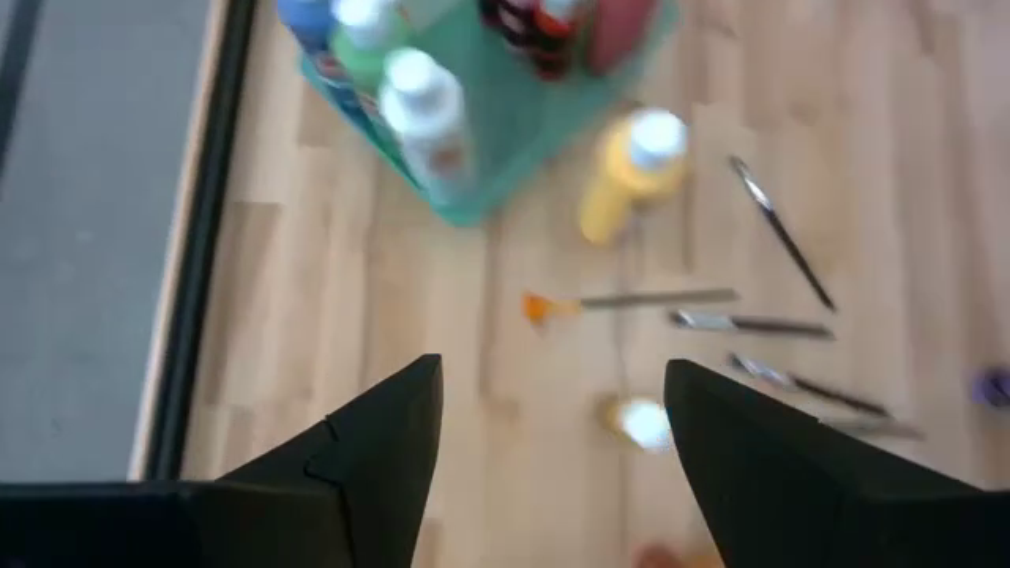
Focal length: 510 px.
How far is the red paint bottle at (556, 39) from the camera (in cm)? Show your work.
Physical span ≈ 3.2 cm
Edges: (533, 37), (573, 41)
Span in pixels = √((573 - 533)² + (41 - 37)²) = 40 px
Depth = focal length · physical span / span in pixels = 510 · 3.2 / 40 = 40.8 cm
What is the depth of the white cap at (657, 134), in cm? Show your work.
Physical span ≈ 3.2 cm
Edges: (657, 109), (657, 168)
Span in pixels = 168 - 109 = 59 px
Depth = focal length · physical span / span in pixels = 510 · 3.2 / 59 = 27.7 cm
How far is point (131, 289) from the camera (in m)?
1.290
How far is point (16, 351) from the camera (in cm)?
126.5
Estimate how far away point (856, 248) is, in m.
0.434
